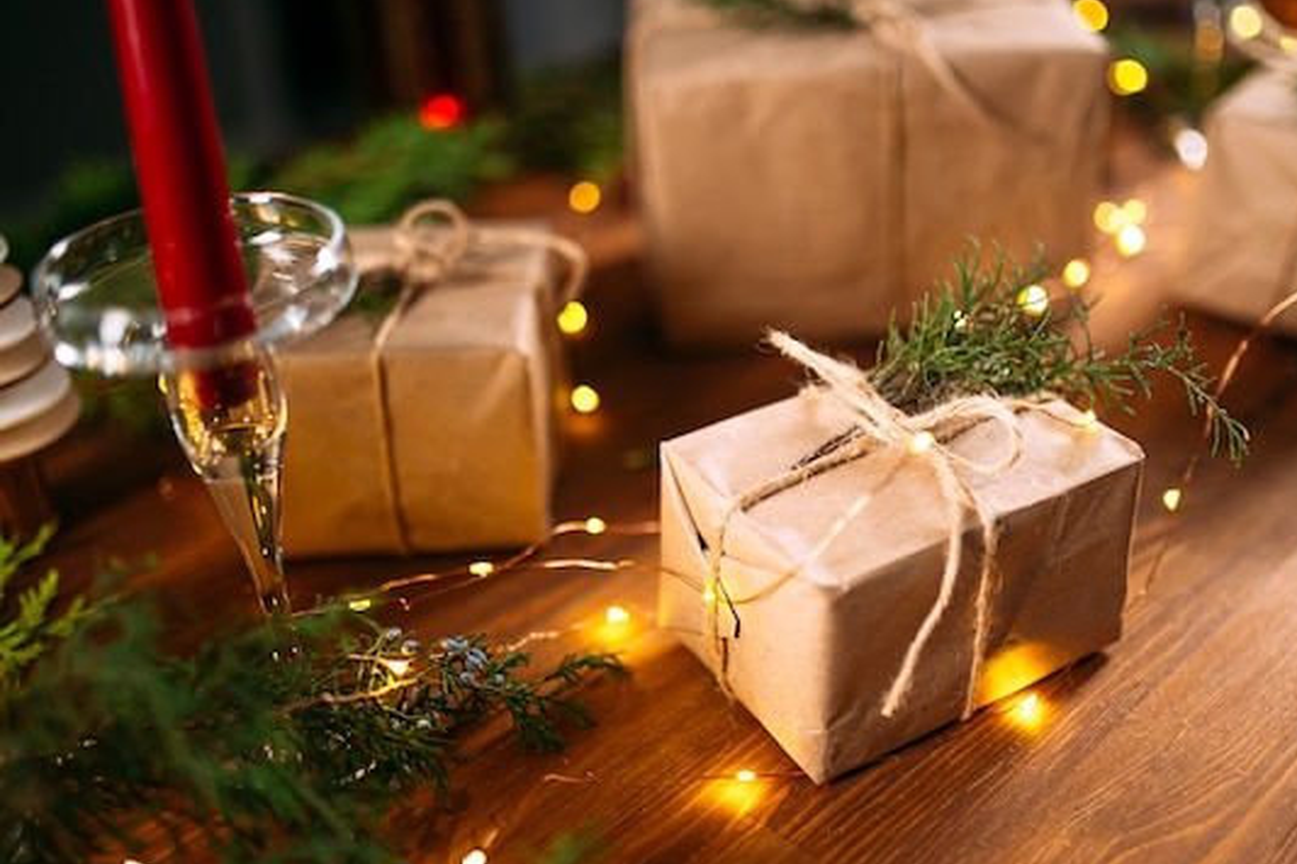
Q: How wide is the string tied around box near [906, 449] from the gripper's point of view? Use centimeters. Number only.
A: 10
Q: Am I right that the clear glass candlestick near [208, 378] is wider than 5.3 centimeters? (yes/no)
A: yes
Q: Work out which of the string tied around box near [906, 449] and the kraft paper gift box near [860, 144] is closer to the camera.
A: string tied around box
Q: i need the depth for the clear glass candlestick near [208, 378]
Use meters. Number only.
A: 0.70
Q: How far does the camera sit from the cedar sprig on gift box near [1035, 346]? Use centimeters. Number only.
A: 80
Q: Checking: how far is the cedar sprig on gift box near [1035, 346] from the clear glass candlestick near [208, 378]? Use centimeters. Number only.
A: 28
